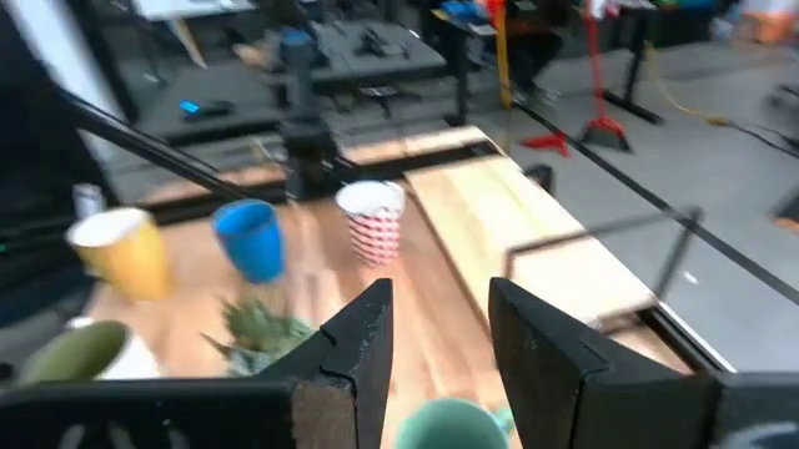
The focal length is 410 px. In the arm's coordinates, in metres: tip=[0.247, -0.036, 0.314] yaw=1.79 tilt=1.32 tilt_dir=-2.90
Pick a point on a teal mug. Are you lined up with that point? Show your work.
Teal mug: at (450, 425)
Where the gripper would land if it went straight down: below the picture
Gap right in the picture ≈ 0.007 m
Gap up in the picture ≈ 0.106 m
Picture right, in the arm's axes = (cos(yaw), sin(yaw)) = (cos(1.79), sin(1.79)) = (-0.217, 0.976)
Picture up, in the arm's axes = (-sin(yaw), cos(yaw)) = (-0.976, -0.217)
Move = gap right × picture right + gap up × picture up = 0.007 × (-0.217, 0.976) + 0.106 × (-0.976, -0.217) = (-0.105, -0.016) m
Target = tip + move = (0.247, -0.036) + (-0.105, -0.016) = (0.142, -0.052) m
Length of the move = √((-0.105)² + (-0.016)²) = 0.106 m
Lined up (within 0.02 m)? 0.106 ≥ 0.02, so no
